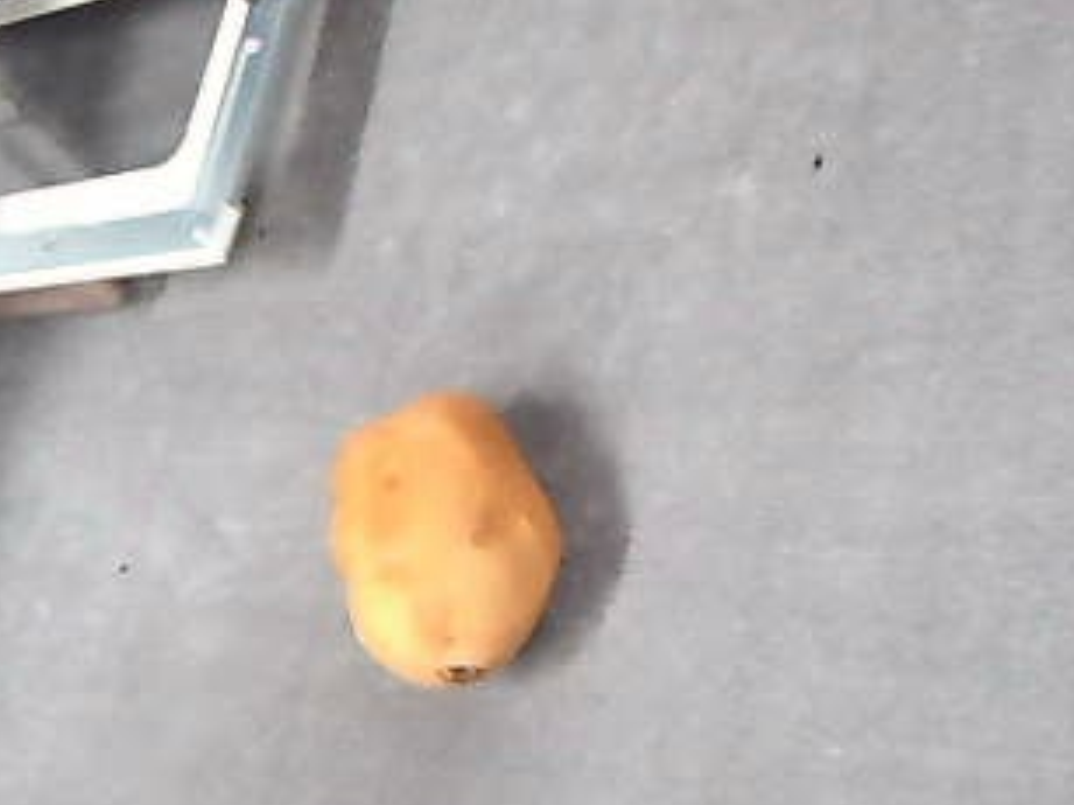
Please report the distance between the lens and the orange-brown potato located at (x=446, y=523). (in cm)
43.3 cm
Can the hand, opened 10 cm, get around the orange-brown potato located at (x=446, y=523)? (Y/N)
Y
